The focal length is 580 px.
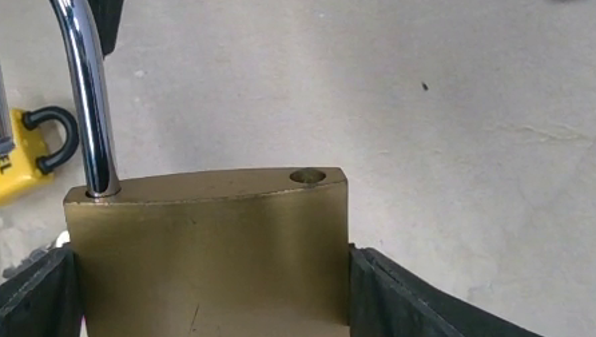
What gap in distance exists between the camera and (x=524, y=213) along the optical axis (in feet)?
0.937

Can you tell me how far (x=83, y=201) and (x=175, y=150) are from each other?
17.9 centimetres

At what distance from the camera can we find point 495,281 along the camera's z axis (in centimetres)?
29.1

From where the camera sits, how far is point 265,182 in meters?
0.138

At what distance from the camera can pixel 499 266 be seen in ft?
0.950

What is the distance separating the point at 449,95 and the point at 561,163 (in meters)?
0.058

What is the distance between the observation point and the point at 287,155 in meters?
0.299

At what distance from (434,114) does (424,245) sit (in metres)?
0.064

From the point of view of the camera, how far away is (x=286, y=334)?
145mm

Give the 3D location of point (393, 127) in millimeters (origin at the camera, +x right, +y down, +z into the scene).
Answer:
(45, -20, 290)

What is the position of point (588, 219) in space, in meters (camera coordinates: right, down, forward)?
(0.130, 0.023, 0.282)

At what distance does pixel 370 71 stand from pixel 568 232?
4.58 inches

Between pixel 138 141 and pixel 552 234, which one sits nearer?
pixel 552 234

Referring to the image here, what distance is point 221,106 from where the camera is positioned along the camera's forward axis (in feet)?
0.988

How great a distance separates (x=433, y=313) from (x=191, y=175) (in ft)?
0.215

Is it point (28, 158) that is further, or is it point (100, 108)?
point (28, 158)

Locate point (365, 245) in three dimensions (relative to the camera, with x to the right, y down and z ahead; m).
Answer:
(0.032, 0.038, 0.298)

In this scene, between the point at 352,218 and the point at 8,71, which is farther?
the point at 8,71

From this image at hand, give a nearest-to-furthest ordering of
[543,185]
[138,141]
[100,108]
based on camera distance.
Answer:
[100,108] < [543,185] < [138,141]

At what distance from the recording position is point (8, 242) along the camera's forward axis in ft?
1.080

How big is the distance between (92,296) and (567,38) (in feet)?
0.777

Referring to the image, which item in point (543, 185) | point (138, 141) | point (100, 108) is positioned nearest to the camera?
point (100, 108)

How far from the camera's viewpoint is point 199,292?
13.7cm
